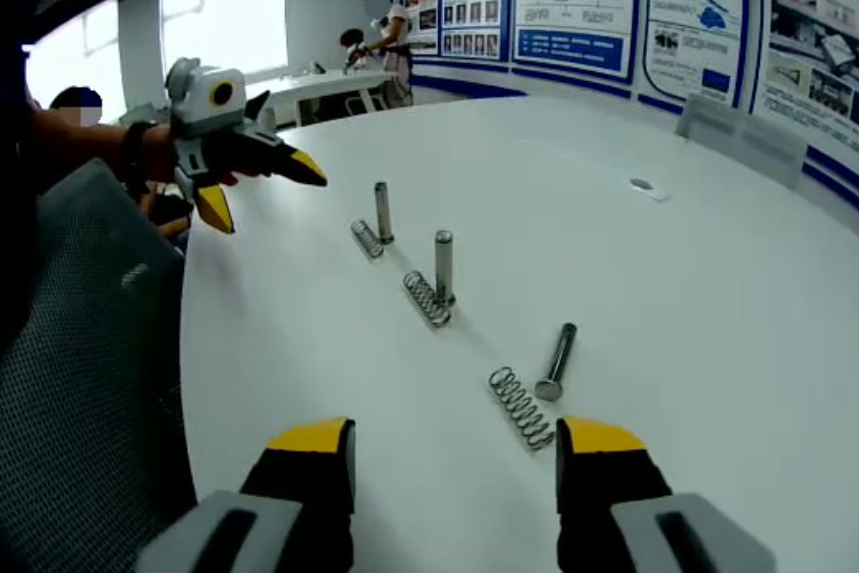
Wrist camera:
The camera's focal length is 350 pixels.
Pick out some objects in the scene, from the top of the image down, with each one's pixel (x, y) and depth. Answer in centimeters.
- metal spring: [361, 229]; 32.9 cm
- metal pin: [385, 234]; 32.2 cm
- metal pin: [443, 239]; 22.5 cm
- metal spring: [422, 293]; 25.9 cm
- metal pin: [548, 389]; 18.4 cm
- metal spring: [514, 397]; 19.1 cm

